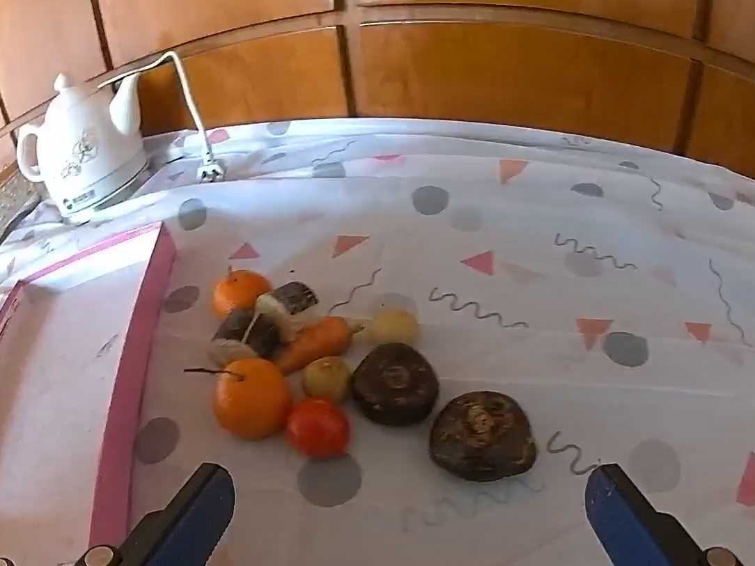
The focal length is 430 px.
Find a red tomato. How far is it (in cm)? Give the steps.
Position in the image: (315, 423)
Edges: (286, 428), (348, 428)
Span in pixels = 348 - 286 = 62 px
Physical span ≈ 3.0 cm
Distance from the camera = focal length · physical span / span in pixels = 430 · 3.0 / 62 = 20.8 cm
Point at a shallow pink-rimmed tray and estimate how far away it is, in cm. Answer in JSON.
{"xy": [90, 332], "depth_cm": 26.6}
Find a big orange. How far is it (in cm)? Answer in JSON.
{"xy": [253, 395], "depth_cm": 19.5}
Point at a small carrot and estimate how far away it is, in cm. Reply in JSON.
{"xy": [331, 335], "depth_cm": 23.9}
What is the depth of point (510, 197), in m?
0.345
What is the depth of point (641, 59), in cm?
33.2
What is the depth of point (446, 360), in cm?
24.4
